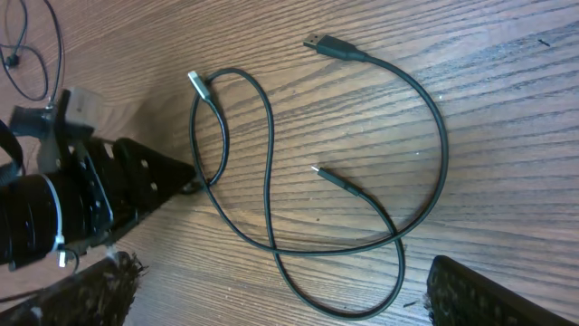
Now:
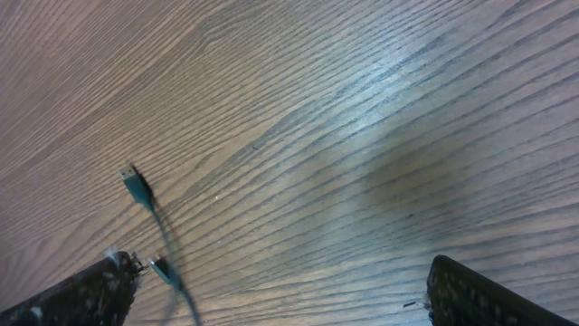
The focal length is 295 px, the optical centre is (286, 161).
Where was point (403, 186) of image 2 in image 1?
out of view
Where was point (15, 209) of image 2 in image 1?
[150, 53]
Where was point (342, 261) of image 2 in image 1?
out of view
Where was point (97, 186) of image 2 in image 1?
[263, 47]
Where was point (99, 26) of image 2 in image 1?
out of view
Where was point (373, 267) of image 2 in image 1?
out of view
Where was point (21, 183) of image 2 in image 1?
[165, 25]
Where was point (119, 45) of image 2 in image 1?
out of view
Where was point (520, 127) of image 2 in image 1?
out of view
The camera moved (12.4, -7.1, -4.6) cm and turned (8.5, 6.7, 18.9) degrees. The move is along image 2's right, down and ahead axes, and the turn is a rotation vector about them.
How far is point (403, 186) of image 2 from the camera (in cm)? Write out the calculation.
Same point in image 1: out of view, so can't triangulate
Depth ≈ 20.0 cm
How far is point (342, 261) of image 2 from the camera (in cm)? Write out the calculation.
Same point in image 1: out of view, so can't triangulate
Depth ≈ 22.0 cm
